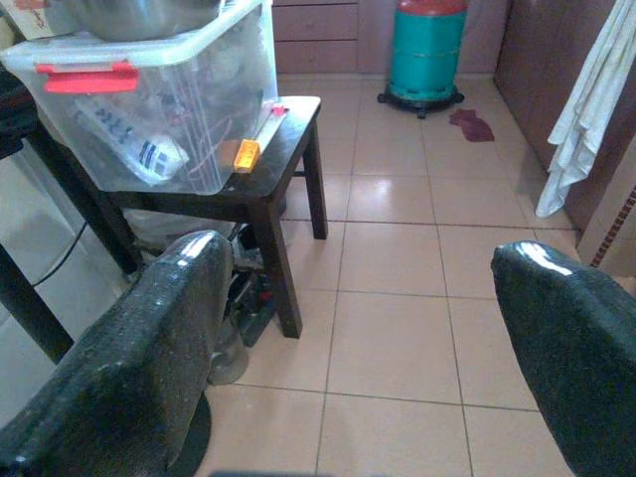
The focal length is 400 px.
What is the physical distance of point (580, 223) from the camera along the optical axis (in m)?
1.12

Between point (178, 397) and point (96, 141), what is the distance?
68.4 cm

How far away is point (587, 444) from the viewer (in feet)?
0.22

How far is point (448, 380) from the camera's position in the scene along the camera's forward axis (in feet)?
2.83

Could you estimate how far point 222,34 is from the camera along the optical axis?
0.61 m

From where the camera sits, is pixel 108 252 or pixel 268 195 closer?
pixel 268 195

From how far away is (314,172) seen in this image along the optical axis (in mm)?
1036

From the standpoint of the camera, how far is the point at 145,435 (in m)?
0.06

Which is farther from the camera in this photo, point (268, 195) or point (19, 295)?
point (268, 195)

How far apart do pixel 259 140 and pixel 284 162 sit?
0.10m

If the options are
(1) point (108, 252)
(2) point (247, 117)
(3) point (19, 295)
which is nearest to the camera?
(3) point (19, 295)

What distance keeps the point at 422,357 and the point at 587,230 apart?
22.42 inches

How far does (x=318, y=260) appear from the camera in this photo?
1146 mm

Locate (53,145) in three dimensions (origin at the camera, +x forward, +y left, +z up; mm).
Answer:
(656, 432, 140)

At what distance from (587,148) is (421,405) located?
73.9cm

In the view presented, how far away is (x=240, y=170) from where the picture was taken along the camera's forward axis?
28.38 inches

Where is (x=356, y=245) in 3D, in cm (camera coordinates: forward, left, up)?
(118.0, -10.7, -3.9)

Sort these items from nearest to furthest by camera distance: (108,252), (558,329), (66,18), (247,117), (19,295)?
1. (558,329)
2. (19,295)
3. (66,18)
4. (247,117)
5. (108,252)

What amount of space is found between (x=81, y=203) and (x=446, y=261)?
87.9 cm

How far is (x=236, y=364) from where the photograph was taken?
2.911ft

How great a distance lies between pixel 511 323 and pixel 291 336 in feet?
2.98

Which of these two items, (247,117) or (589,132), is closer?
(247,117)

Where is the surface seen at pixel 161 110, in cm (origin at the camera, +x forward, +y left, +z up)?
(57.9, 22.6, 17.4)
